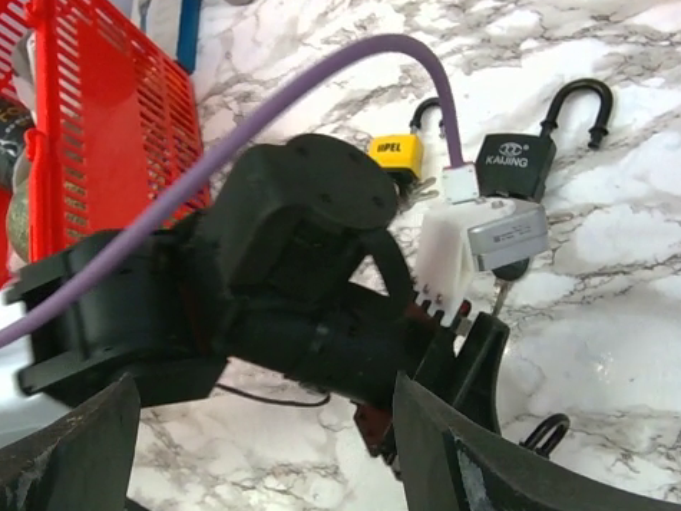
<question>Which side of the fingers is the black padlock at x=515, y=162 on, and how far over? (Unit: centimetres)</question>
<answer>right: 17.7 centimeters</answer>
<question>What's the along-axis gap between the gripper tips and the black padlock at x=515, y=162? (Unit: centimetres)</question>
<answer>27.5 centimeters</answer>
